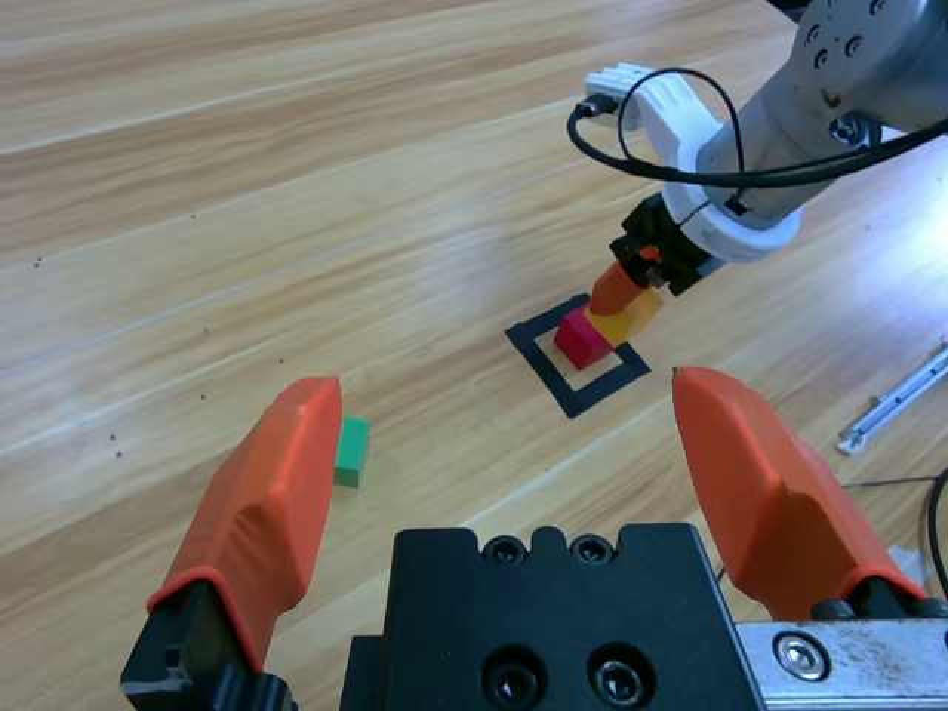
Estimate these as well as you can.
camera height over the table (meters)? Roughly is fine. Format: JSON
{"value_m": 0.44}
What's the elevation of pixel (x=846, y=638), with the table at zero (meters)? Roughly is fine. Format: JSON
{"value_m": 0.37}
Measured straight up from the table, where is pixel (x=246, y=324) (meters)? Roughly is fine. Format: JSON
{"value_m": 0.00}
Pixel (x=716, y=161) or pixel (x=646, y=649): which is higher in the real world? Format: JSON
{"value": "pixel (x=646, y=649)"}
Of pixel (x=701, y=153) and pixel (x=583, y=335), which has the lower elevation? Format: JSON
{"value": "pixel (x=583, y=335)"}
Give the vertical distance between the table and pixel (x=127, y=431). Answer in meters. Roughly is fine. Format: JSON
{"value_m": 0.00}
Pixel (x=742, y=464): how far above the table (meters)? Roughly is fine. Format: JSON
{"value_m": 0.35}
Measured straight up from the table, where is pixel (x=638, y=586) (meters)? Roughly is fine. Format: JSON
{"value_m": 0.37}
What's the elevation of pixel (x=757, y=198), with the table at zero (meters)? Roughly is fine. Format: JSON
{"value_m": 0.23}
